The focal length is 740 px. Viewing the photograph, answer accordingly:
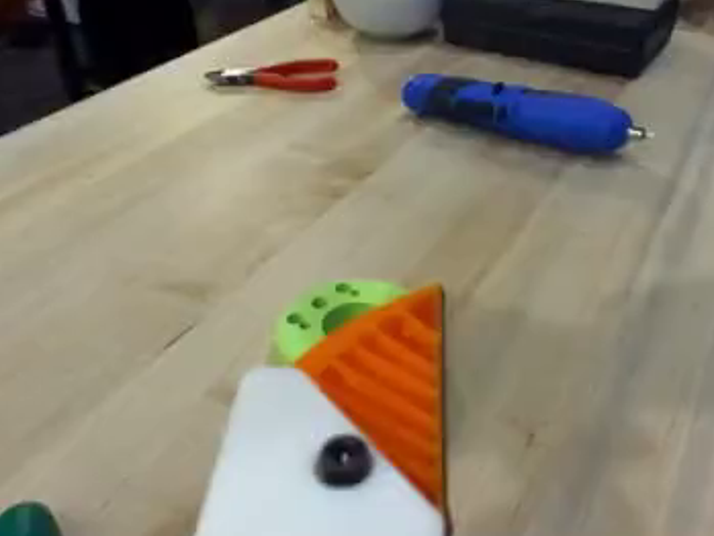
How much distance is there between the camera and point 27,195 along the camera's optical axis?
598 millimetres

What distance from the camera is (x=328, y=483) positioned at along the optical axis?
5.07 inches

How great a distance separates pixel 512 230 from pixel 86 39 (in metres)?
2.56

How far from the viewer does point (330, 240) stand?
529 mm

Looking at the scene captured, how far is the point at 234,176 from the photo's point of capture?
2.009ft

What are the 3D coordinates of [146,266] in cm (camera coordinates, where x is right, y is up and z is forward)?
(-13.8, 0.0, 51.2)

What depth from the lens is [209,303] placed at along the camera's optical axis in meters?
0.47

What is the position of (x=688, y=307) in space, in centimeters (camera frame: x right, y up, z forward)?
(20.8, -2.5, 44.9)

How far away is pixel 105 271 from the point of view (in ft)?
1.67

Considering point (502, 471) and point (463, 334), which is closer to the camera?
point (502, 471)

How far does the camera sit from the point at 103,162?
640mm

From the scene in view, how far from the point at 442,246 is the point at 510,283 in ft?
0.20

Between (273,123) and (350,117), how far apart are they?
71 millimetres

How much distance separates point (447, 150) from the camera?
2.095 ft

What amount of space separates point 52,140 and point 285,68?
23.5 cm

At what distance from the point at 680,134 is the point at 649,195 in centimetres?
12.7

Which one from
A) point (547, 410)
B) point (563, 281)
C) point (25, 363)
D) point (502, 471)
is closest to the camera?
point (502, 471)

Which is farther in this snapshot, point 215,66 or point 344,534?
point 215,66

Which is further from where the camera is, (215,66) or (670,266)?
(215,66)

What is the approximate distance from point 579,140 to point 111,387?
406mm

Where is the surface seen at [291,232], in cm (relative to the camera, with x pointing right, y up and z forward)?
(-4.5, 2.5, 53.9)

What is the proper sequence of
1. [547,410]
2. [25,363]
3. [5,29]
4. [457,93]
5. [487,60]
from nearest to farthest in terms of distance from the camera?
1. [547,410]
2. [25,363]
3. [457,93]
4. [487,60]
5. [5,29]

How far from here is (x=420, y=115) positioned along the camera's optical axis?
69.9 centimetres
